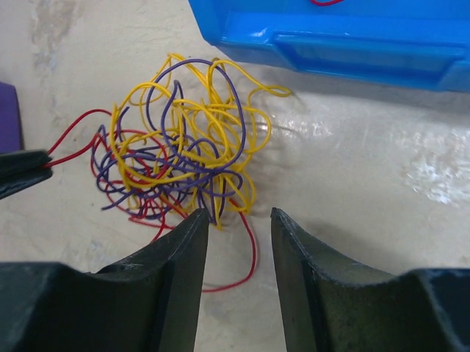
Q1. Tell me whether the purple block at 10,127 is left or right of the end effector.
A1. Left, as far as I can tell.

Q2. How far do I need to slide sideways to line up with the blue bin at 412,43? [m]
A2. From here, 0.064m right.

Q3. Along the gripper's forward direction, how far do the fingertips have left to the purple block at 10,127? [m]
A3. About 0.171m along the axis.

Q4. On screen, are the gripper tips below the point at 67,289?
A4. No.

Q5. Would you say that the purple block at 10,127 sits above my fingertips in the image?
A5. Yes.

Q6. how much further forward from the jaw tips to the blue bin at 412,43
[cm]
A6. Looks like 2.4cm.

